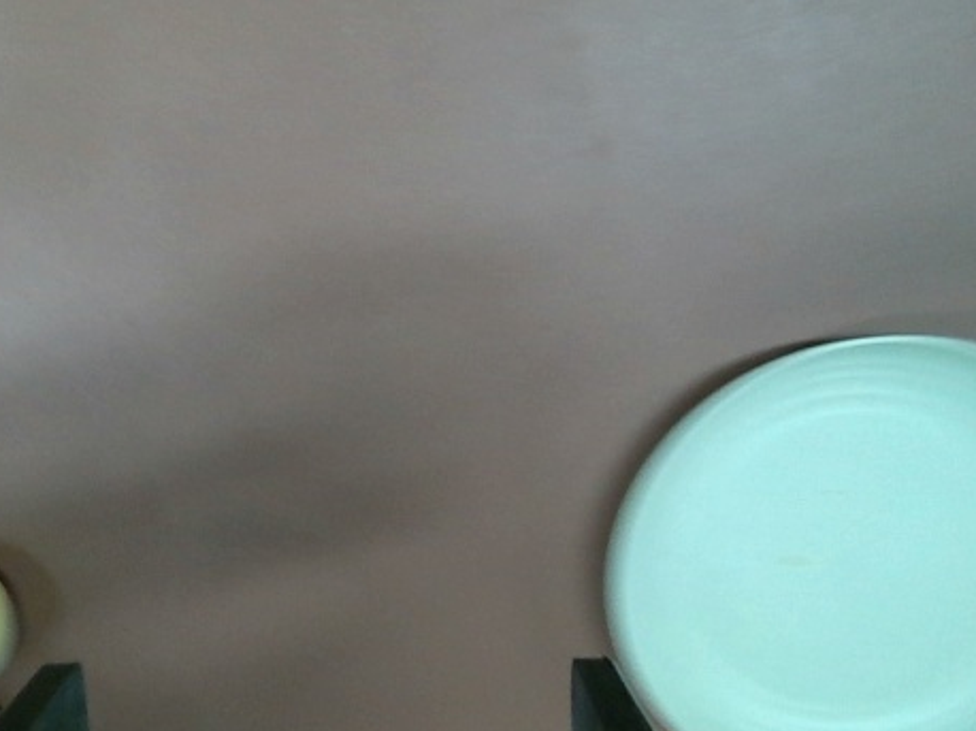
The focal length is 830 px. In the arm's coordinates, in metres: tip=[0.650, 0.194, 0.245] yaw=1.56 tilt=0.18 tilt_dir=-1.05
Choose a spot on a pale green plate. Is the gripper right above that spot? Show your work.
Pale green plate: pixel (836, 553)
Spot straight below the gripper: (435, 397)
Error right in the picture: about 0.189 m
Error up in the picture: about -0.070 m
Picture right, in the arm's axes = (cos(yaw), sin(yaw)) = (cos(1.56), sin(1.56)) = (0.011, 1.000)
Picture up, in the arm's axes = (-sin(yaw), cos(yaw)) = (-1.000, 0.011)
Move = error right * picture right + error up * picture up = 0.189 * (0.011, 1.000) + (-0.070) * (-1.000, 0.011) = (0.072, 0.188) m
Target = tip + move = (0.650, 0.194) + (0.072, 0.188) = (0.722, 0.382) m
Distance to move = sqrt(0.072^2 + 0.188^2) = 0.201 m
Lined up (within 0.02 m)? 0.201 >= 0.02, so no
